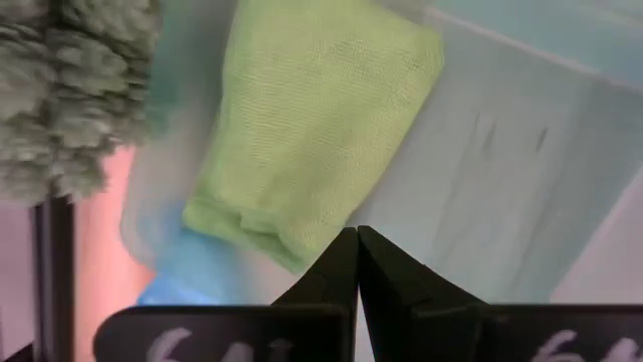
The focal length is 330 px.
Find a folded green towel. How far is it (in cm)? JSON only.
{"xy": [312, 120], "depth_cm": 16.3}
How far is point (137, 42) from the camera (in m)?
0.126
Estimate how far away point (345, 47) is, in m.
0.153
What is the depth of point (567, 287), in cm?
19.1
